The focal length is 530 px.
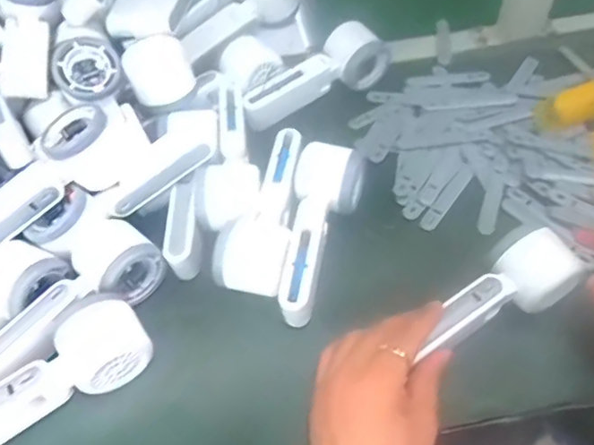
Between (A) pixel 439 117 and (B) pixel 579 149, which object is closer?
(B) pixel 579 149

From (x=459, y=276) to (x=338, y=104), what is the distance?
225 mm

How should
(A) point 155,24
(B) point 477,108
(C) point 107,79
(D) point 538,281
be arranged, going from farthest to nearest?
(A) point 155,24
(B) point 477,108
(C) point 107,79
(D) point 538,281

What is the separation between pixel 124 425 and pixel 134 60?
1.049 ft

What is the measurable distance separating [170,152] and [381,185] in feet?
0.640

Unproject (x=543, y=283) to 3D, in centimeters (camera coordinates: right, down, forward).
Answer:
(18.6, 4.6, 39.1)

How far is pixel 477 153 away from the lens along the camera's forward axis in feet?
1.697

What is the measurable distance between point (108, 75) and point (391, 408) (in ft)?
1.232

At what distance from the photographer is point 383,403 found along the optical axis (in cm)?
32.2

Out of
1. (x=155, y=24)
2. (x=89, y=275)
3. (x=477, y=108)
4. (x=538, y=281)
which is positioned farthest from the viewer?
(x=155, y=24)

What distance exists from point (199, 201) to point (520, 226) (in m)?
0.287

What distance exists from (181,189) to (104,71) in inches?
5.22

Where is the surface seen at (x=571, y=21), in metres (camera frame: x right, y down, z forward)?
(0.324, -0.238, 0.610)

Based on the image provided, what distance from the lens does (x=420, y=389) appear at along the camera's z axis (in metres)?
0.351

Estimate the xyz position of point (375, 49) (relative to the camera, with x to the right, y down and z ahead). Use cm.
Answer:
(8.5, -18.6, 56.4)

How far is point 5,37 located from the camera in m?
0.535

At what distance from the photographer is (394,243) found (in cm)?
46.9

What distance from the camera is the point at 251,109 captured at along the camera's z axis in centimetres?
52.9

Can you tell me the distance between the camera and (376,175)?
1.628 feet

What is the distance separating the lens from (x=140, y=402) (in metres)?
0.420

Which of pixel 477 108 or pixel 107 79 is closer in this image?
pixel 107 79

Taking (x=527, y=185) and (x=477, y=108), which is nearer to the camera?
(x=527, y=185)

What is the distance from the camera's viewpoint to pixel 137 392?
420 mm
